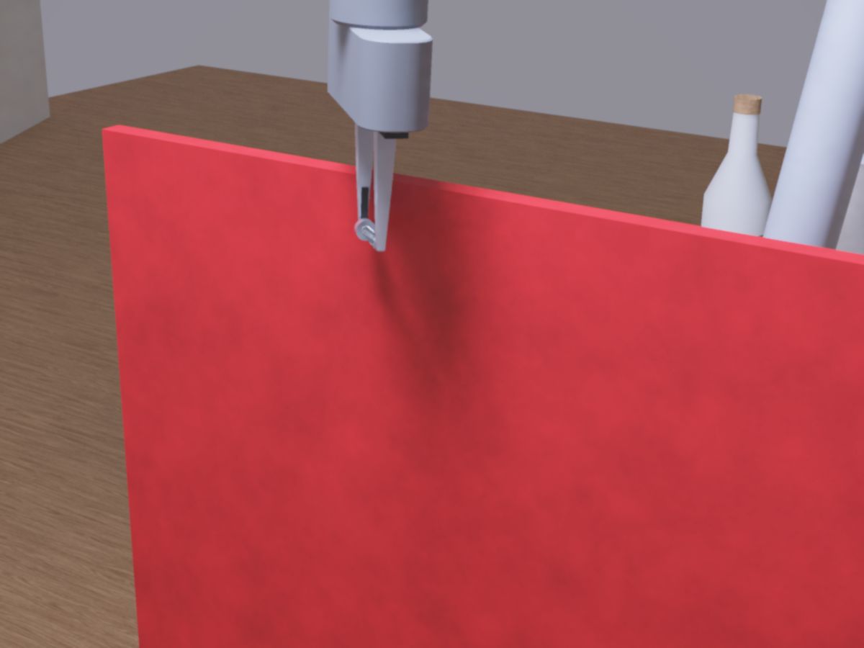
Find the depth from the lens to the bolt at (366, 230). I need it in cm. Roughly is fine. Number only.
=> 97
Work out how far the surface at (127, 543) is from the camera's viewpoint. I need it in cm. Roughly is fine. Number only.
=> 266
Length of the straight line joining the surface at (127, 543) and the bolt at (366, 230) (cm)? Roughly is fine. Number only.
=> 185
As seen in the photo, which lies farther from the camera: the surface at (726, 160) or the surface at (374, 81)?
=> surface at (726, 160)
